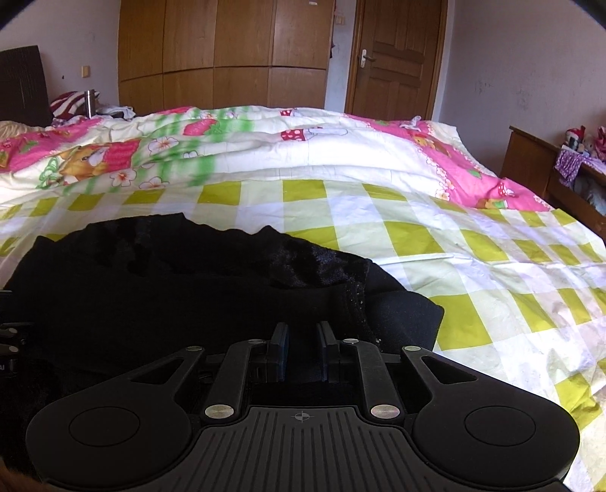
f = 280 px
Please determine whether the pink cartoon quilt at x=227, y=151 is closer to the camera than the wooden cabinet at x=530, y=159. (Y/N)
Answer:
Y
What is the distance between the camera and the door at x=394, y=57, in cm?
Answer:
201.3 cm
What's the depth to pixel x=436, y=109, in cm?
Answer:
233.7 cm
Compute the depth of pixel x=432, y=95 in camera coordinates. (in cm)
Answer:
225.0 cm
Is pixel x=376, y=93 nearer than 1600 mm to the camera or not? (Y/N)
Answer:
N
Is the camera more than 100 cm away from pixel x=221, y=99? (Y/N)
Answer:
Y
